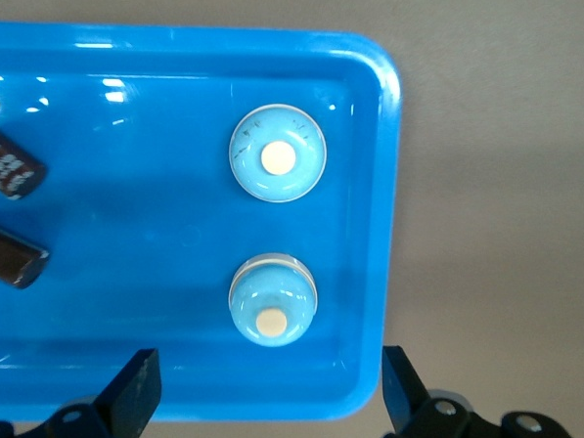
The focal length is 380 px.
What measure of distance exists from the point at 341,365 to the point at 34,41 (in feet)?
0.951

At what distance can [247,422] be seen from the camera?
31.2 centimetres

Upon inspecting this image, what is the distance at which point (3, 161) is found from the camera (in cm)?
23.2

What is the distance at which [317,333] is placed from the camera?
292 millimetres

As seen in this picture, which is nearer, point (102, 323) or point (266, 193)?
point (266, 193)

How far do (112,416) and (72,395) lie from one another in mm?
207

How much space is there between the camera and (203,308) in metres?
0.286

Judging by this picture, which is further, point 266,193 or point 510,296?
point 510,296

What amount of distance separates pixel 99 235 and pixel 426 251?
23.8cm

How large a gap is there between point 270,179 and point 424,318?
0.549ft

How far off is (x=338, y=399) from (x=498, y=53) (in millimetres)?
265

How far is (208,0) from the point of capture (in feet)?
0.788

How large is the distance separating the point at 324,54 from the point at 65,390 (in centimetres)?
29.8

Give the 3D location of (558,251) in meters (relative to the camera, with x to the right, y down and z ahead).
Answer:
(0.202, 0.025, 0.283)

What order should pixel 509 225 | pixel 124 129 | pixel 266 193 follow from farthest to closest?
pixel 509 225 → pixel 124 129 → pixel 266 193

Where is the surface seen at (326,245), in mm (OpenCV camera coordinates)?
(25, 20, 276)

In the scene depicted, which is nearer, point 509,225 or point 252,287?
point 252,287

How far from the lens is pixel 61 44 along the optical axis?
21.4 cm

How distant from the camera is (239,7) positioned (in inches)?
9.50

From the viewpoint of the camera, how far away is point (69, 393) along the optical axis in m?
0.278

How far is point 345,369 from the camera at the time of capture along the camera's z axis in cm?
28.3

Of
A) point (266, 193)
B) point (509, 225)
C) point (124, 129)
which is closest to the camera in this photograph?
point (266, 193)

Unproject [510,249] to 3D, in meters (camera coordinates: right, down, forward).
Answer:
(0.164, 0.023, 0.282)
